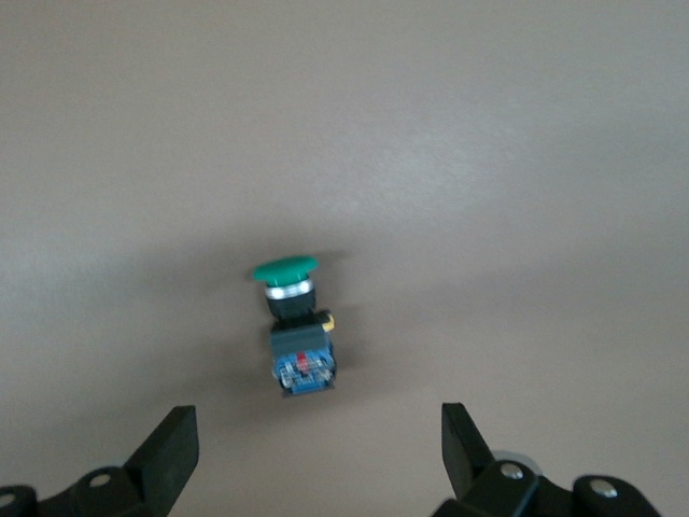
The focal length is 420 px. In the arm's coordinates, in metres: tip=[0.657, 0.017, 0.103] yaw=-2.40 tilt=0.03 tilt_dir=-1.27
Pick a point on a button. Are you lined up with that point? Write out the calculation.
Button: at (293, 322)
Spot straight below the gripper: (325, 349)
Offset right in the picture: about -0.019 m
Offset up in the picture: about 0.015 m
Picture right, in the arm's axes = (cos(yaw), sin(yaw)) = (cos(-2.40), sin(-2.40)) = (-0.737, -0.675)
Picture up, in the arm's axes = (-sin(yaw), cos(yaw)) = (0.675, -0.737)
Move = offset right * picture right + offset up * picture up = -0.019 * (-0.737, -0.675) + 0.015 * (0.675, -0.737) = (0.024, 0.002) m
New position = tip + move = (0.657, 0.017) + (0.024, 0.002) = (0.681, 0.019) m
Distance to move = sqrt(0.024^2 + 0.002^2) = 0.024 m
Lined up (within 0.02 m)? 0.024 >= 0.02, so no
